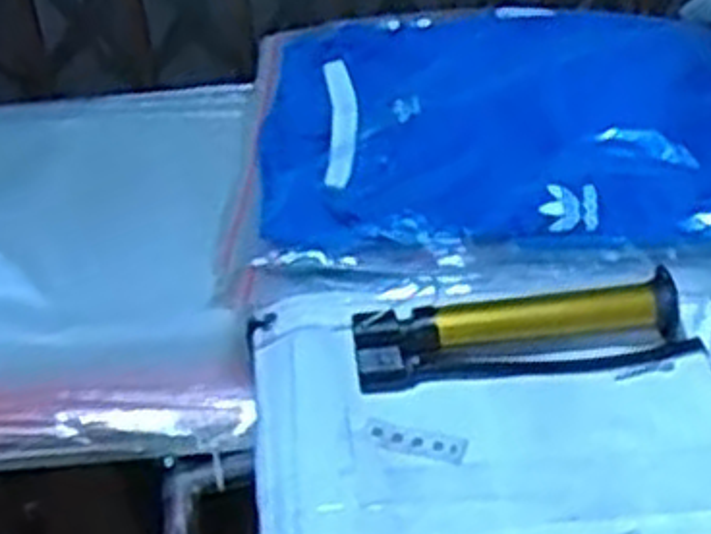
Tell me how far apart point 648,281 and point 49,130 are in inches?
23.94

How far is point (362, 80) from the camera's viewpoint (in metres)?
0.981

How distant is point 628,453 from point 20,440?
0.404 metres

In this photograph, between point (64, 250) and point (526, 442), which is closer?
point (526, 442)

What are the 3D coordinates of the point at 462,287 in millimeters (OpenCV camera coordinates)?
(67, 13, 822)

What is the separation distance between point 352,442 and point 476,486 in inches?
2.97

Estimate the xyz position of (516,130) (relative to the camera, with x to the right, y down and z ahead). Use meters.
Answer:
(0.113, -0.095, 0.916)

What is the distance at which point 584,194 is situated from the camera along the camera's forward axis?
33.47 inches

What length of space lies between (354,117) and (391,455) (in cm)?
30.2

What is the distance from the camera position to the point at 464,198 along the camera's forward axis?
0.884 m

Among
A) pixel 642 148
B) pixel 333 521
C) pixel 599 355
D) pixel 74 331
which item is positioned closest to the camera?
pixel 333 521

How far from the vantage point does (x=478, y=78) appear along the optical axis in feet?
3.093

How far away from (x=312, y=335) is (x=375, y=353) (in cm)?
4.9

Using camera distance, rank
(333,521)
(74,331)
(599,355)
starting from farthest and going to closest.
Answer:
(74,331) → (599,355) → (333,521)

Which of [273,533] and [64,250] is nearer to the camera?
[273,533]

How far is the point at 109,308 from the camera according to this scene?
997mm

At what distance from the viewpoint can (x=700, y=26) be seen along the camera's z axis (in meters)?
0.990

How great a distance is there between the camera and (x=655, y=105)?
3.006ft

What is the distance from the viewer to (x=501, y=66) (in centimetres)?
94.9

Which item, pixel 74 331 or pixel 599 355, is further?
pixel 74 331

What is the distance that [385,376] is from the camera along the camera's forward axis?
787 mm

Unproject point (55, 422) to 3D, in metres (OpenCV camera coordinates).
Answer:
(-0.199, 0.103, 0.885)

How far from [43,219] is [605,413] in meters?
0.540
